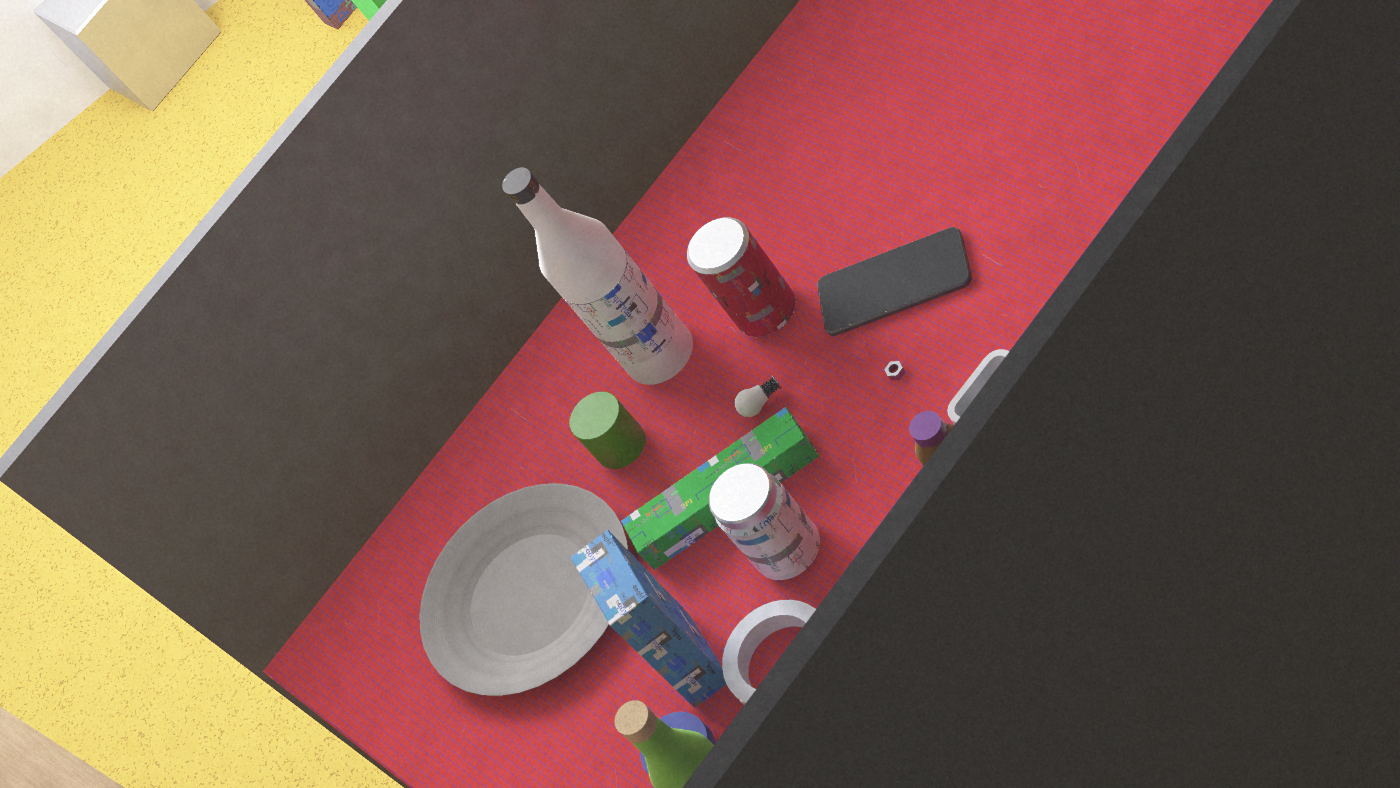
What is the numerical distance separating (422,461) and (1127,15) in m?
0.944

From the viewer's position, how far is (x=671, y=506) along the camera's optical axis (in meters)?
2.284

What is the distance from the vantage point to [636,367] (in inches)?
94.53

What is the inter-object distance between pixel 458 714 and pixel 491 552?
0.567 feet

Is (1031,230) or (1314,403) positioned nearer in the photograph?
(1314,403)

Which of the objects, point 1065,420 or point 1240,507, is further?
point 1240,507

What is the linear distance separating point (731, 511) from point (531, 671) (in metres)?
0.279

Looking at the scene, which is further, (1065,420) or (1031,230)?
(1031,230)

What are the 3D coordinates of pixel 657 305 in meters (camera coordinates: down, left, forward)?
(-0.087, 0.042, 2.366)

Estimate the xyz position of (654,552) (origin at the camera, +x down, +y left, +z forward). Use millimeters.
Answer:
(150, 43, 2281)

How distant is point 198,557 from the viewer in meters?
2.585

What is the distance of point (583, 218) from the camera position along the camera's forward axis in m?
2.283

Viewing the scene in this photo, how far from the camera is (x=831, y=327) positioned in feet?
7.714

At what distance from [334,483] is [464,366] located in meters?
0.203

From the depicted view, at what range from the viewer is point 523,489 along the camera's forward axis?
240.0 cm

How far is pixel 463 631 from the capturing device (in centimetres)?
235.3

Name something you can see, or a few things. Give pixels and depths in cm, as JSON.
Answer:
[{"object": "nut", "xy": [893, 367], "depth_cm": 229.8}, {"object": "bulb", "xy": [755, 398], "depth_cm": 232.8}]

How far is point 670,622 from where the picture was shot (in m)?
2.100
